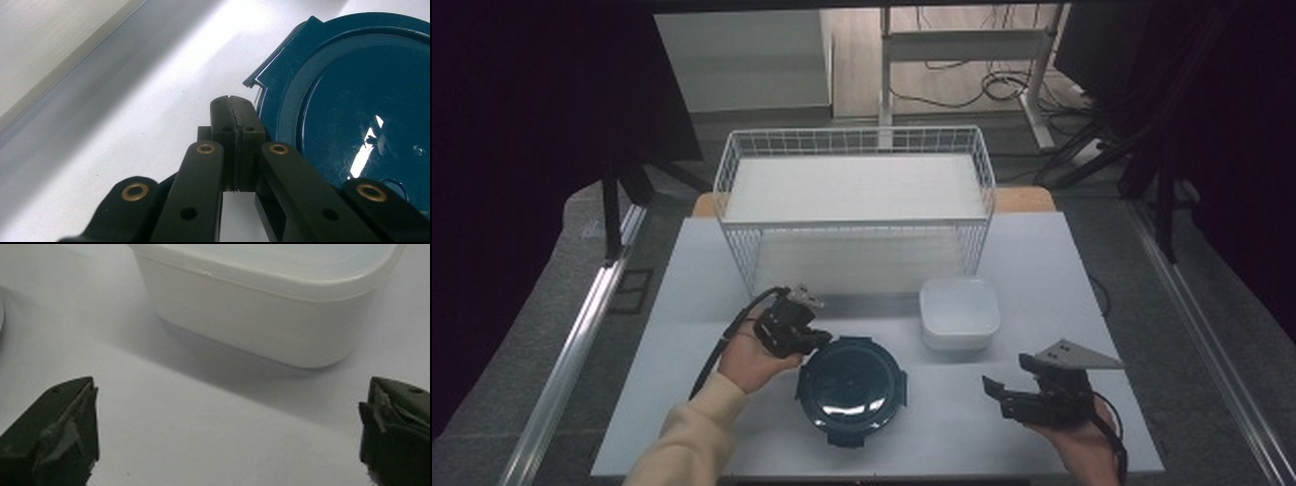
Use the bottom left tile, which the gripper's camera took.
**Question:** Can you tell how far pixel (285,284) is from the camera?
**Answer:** Roughly 15.2 cm.

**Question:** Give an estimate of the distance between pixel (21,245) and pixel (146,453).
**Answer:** Roughly 20.3 cm.

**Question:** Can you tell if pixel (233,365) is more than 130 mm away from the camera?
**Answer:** Yes.

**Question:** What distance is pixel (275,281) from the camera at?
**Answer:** Roughly 15.3 cm.

